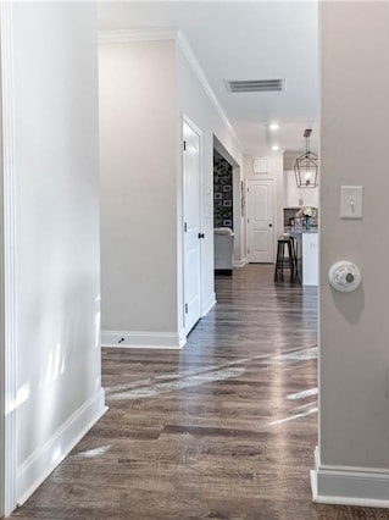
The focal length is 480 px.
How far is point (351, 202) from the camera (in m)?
1.758
